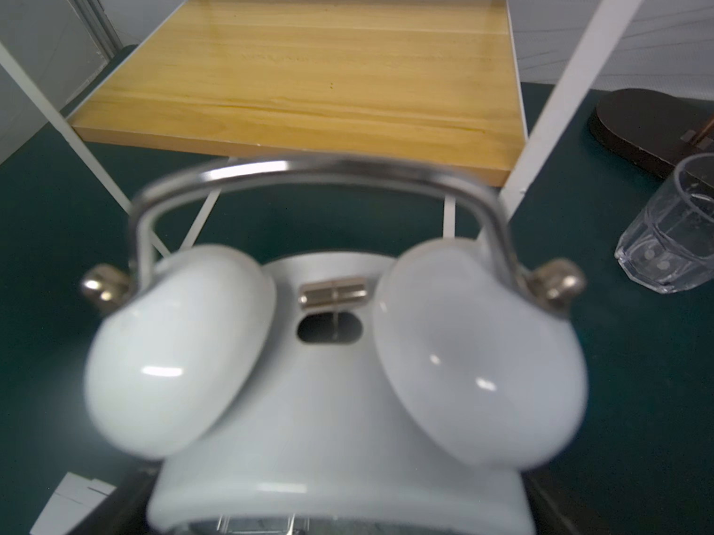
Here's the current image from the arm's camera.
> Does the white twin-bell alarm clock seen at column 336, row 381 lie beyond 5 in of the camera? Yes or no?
No
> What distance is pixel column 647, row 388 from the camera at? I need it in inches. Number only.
11.2
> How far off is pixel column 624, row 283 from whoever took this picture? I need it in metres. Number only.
0.337
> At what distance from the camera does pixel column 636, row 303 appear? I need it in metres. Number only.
0.326
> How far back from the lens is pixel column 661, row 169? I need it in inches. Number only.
15.7
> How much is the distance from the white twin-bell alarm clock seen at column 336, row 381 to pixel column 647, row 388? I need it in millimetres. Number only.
339
